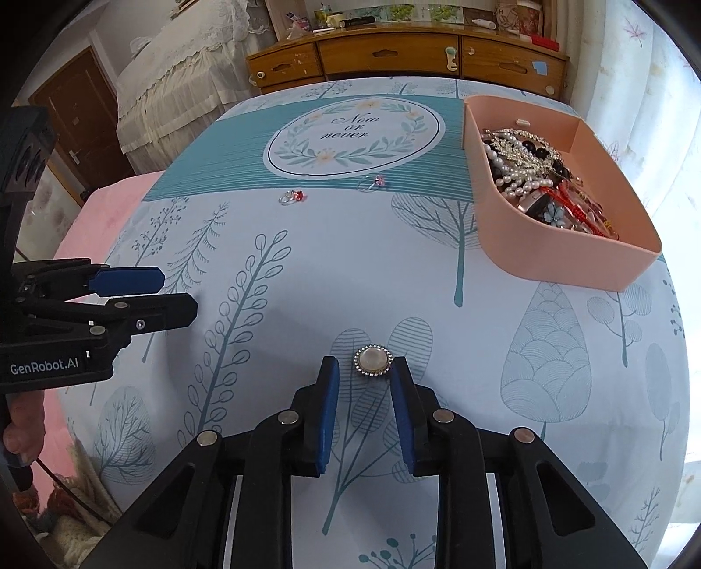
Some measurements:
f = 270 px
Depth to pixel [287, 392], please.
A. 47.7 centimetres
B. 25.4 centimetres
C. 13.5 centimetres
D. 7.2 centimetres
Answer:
C
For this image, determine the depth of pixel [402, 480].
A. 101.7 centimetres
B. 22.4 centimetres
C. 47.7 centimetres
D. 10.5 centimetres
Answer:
D
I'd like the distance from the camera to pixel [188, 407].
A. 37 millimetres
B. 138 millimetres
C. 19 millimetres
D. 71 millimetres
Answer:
B
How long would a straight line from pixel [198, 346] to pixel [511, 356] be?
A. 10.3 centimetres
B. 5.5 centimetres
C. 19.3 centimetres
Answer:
C
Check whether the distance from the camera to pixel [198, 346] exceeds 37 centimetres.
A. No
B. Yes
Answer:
A
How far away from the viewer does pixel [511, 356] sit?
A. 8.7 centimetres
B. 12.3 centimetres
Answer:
B
